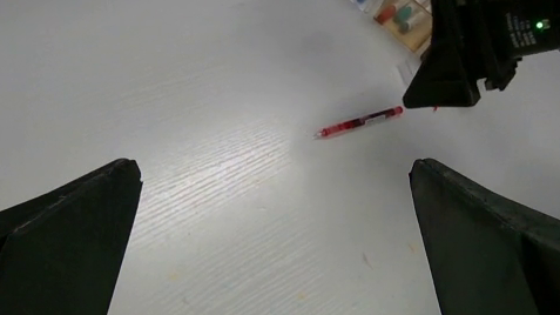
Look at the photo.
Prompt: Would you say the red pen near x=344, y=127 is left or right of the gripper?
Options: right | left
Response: right

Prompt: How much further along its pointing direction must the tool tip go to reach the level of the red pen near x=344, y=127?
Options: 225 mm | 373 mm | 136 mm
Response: 225 mm

